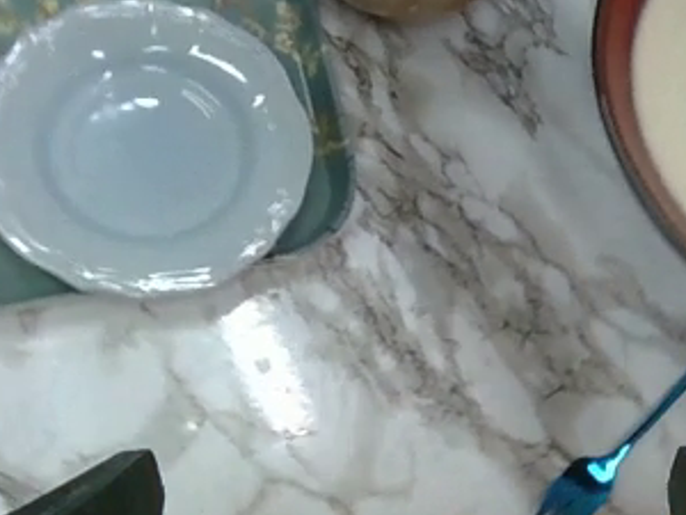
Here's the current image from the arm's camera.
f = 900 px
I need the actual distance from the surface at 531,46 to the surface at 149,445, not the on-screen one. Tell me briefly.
I get 29.2 centimeters.

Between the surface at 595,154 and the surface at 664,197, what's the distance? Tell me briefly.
I get 22.6 centimeters.

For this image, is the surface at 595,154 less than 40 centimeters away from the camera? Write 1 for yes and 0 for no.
0

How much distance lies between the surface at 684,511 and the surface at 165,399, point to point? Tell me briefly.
Estimated: 31.2 centimeters.

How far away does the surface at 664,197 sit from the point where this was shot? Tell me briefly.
Depth: 26.3 centimeters.

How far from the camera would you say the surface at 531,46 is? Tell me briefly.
The camera is 50.1 centimeters from the surface at 531,46.

